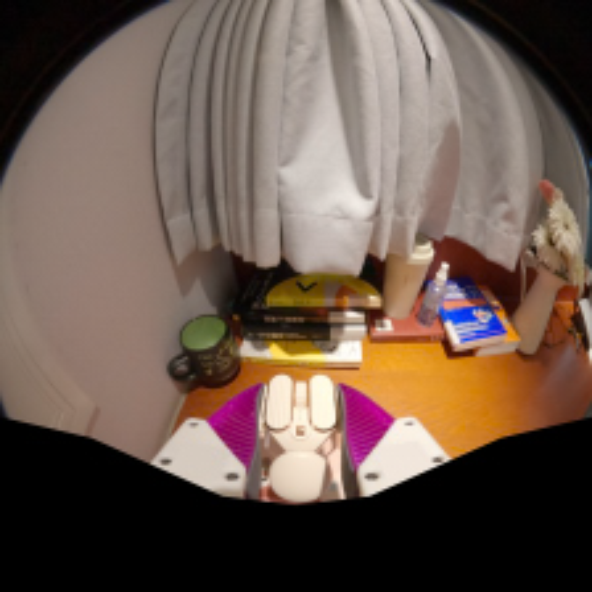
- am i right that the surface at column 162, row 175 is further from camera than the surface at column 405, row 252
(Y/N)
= N
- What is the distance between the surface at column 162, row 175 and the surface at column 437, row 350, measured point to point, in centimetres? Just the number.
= 55.4
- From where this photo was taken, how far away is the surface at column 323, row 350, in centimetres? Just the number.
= 38.7
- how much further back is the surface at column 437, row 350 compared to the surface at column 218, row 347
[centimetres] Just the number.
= 7.1
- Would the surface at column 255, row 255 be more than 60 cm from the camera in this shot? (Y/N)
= N
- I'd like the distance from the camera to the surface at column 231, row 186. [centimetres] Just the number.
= 26.4
